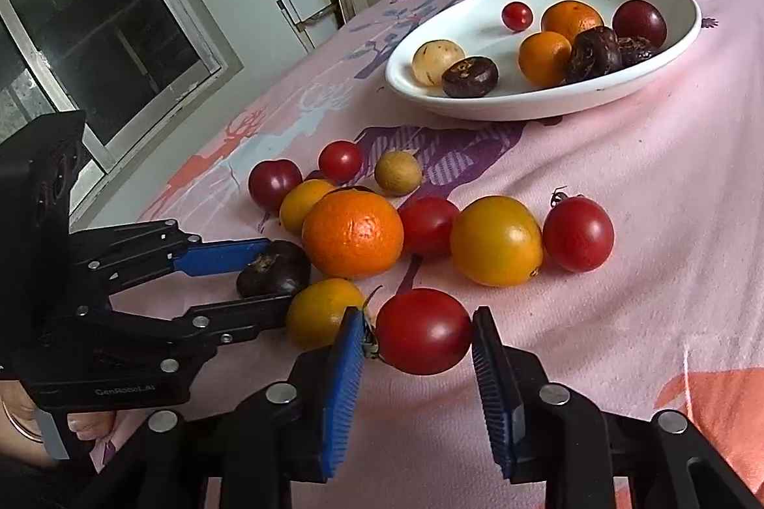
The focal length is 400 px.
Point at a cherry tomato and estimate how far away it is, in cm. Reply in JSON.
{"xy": [422, 327], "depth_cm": 11.3}
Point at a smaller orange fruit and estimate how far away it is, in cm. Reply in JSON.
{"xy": [570, 18], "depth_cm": 23.4}
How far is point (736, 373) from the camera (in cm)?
9.3
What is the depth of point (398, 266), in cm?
20.0
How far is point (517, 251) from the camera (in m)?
0.149
